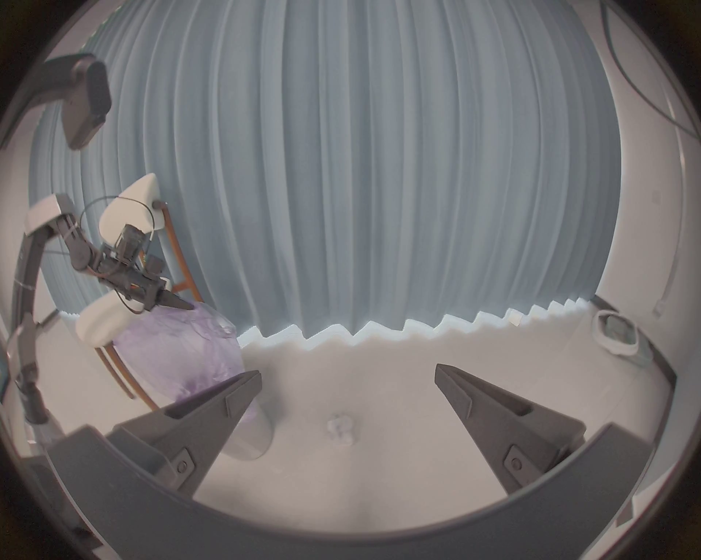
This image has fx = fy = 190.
The spot at pixel [466, 360] sits six hundred eighty-one millimetres from the camera.
The spot at pixel [446, 287] lies at roughly seven hundred forty-five millimetres from the camera.
The z-distance from the camera to the spot at pixel [504, 276] is seven hundred thirty-two millimetres.
The picture puts the spot at pixel [462, 356] at a depth of seven hundred two millimetres.
From the spot at pixel [504, 276] to the spot at pixel [245, 251] it is one thousand one hundred twenty-four millimetres.
